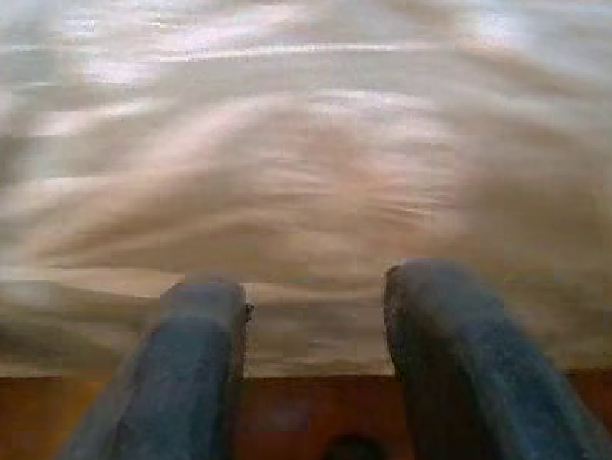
[INFO] range offset the spot at pixel [409, 2] behind the spot at pixel [486, 356]: 188mm.
[INFO] range to the spot at pixel [219, 156]: 261mm.
[INFO] the spot at pixel [351, 191] distance from viewpoint: 265mm.
[INFO] camera-to-spot at pixel [389, 173] distance: 262mm.
[INFO] the spot at pixel [165, 334] depth (from camera): 71mm.
[INFO] lens-to-spot at pixel [188, 363] distance: 66mm.
